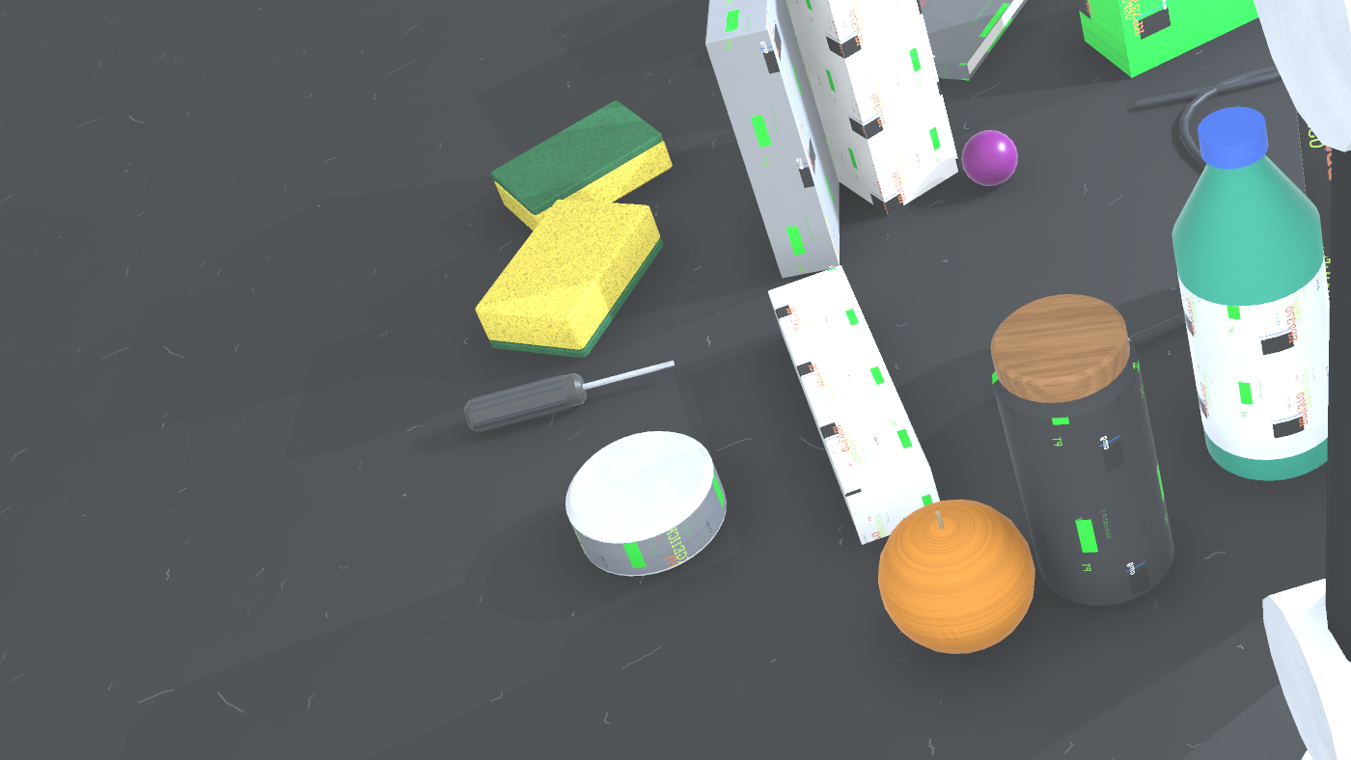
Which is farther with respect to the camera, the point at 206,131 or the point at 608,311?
the point at 206,131

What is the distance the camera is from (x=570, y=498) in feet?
3.614

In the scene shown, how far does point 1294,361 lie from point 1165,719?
0.184m

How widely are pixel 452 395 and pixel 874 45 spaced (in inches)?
13.39

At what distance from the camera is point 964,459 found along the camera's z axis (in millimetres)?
1086

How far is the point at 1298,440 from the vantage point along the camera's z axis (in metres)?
0.993

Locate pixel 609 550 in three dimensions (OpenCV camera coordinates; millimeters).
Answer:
(-36, 92, 1078)

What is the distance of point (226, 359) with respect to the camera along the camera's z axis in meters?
1.365

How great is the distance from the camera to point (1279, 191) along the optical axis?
92.1 cm

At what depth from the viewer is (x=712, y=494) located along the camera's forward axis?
108.5cm

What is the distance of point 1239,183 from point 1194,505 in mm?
182

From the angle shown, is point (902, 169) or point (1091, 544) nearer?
point (1091, 544)

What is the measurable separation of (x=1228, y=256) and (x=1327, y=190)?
0.081 m

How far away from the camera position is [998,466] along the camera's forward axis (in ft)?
3.526

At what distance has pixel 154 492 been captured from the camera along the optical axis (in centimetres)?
127.5

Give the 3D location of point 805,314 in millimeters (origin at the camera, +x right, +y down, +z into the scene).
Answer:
(75, -38, 1157)

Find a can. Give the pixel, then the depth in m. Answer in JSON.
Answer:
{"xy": [646, 502], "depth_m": 1.081}

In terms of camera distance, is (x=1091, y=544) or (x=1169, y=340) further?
(x=1169, y=340)

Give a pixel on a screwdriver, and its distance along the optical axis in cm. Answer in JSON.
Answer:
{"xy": [537, 398], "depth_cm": 120.6}
